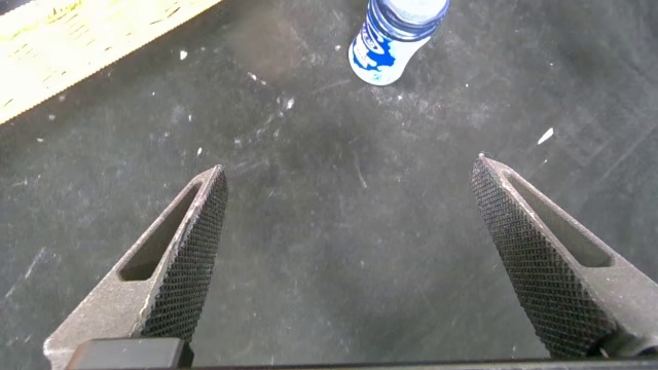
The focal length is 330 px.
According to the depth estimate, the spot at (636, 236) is 29.7 centimetres from the camera.
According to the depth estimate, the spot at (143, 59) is 25.3 centimetres from the camera.
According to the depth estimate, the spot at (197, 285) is 9.5 centimetres from the camera.
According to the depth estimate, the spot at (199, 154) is 24.7 centimetres from the camera.
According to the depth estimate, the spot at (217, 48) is 26.5 centimetres from the camera.
